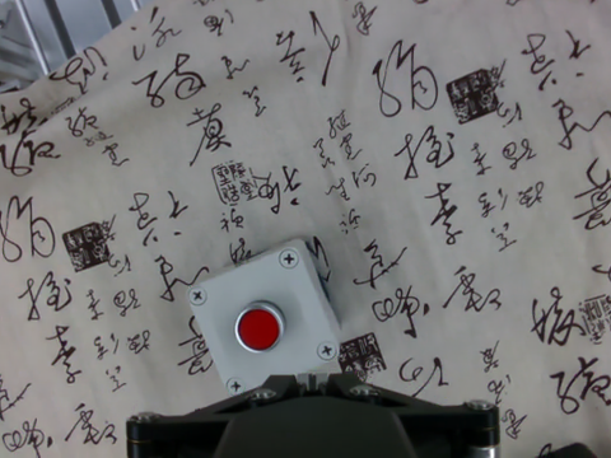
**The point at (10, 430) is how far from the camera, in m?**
0.451 m.

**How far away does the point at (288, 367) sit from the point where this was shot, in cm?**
34.4 cm.

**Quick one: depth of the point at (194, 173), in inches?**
16.6 in.

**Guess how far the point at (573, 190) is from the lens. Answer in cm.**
40.0 cm.

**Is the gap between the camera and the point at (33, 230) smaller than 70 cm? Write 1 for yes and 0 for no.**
1

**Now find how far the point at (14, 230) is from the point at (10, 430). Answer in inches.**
6.2 in.

